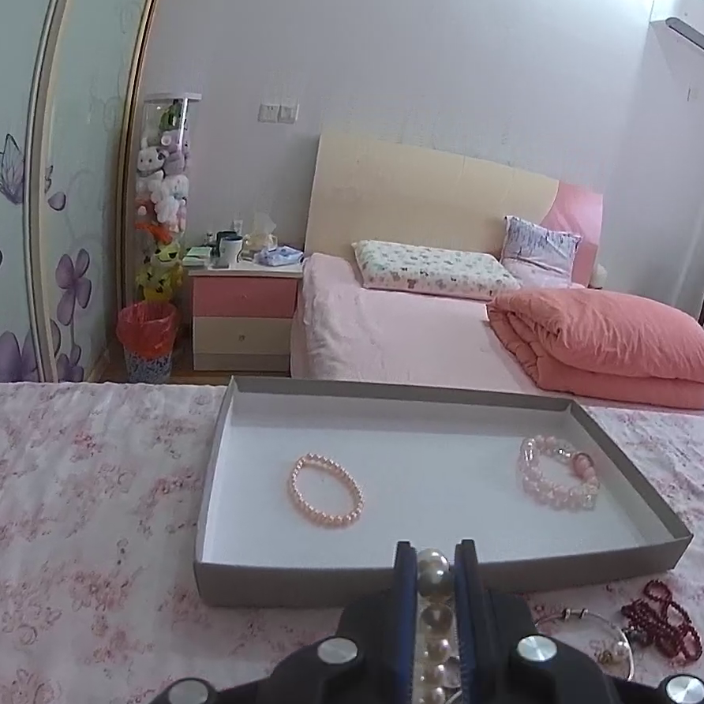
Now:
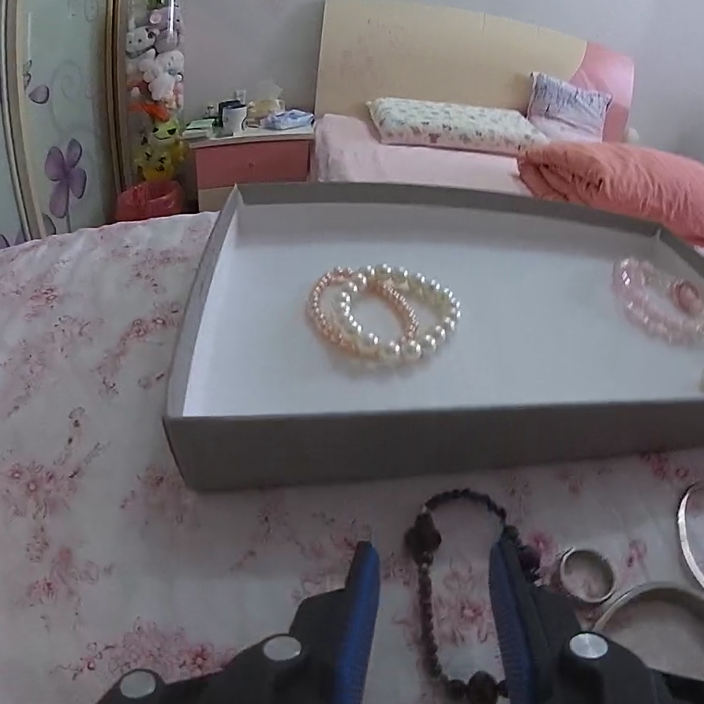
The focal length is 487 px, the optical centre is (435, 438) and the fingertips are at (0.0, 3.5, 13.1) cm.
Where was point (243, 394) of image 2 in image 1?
[242, 547]
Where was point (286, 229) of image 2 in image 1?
[269, 413]
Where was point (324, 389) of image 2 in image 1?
[296, 548]
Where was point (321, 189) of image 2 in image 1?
[297, 383]
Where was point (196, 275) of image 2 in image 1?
[206, 452]
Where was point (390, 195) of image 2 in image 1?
[350, 390]
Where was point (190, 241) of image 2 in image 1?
[196, 413]
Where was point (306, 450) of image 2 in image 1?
[280, 588]
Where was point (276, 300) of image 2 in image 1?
[263, 474]
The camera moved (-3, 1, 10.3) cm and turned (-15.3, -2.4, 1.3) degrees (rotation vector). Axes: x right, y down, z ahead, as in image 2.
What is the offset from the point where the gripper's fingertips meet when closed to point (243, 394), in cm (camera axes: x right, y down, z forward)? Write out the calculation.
Same point in image 1: (242, 547)
Lens distortion: too large to triangulate
Depth ≈ 18.2 cm
Right of the camera ≈ -7.6 cm
Down from the camera ≈ -1.8 cm
From the fingertips = (right, down, depth) − fingertips = (-7.6, -1.8, 18.2) − (0.0, 3.5, 13.1) = (-7.6, -5.3, 5.1) cm
Between the fingers? no
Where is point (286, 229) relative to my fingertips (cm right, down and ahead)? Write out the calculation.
Same point in image 1: (269, 413)
Lens distortion: too large to triangulate
Depth ≈ 27.3 cm
Right of the camera ≈ -9.3 cm
Down from the camera ≈ -13.1 cm
From the fingertips = (right, down, depth) − fingertips = (-9.3, -13.1, 27.3) − (0.0, 3.5, 13.1) = (-9.3, -16.6, 14.2) cm
Between the fingers? no
